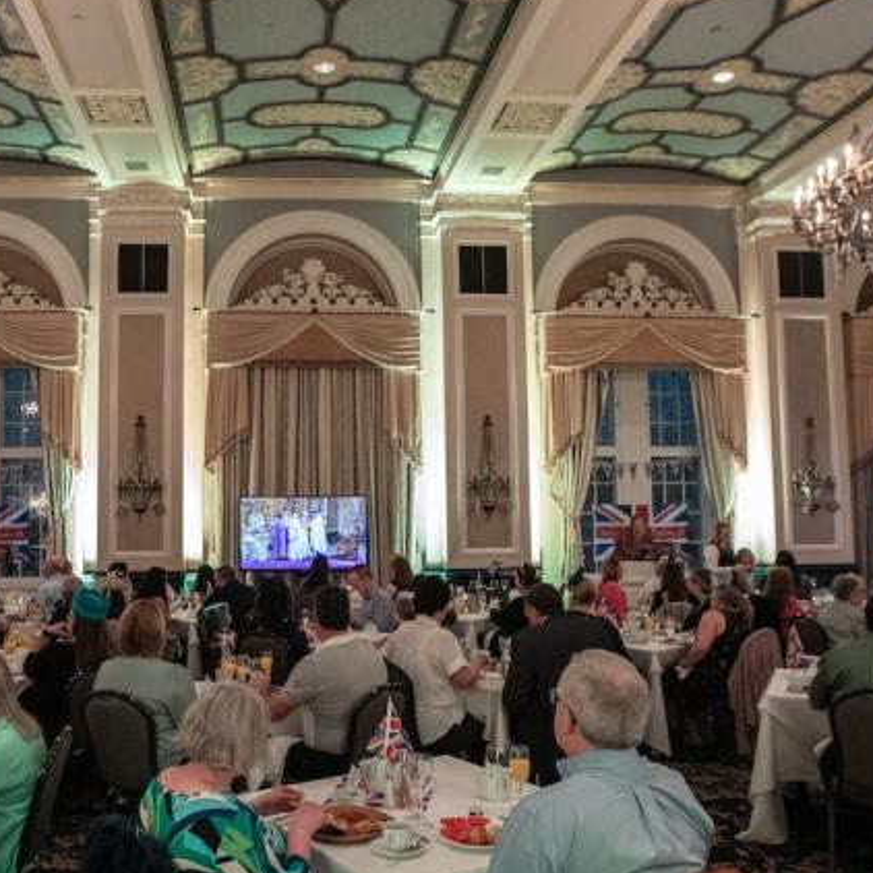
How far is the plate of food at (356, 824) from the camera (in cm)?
269.1
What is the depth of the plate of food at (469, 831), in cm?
267.8
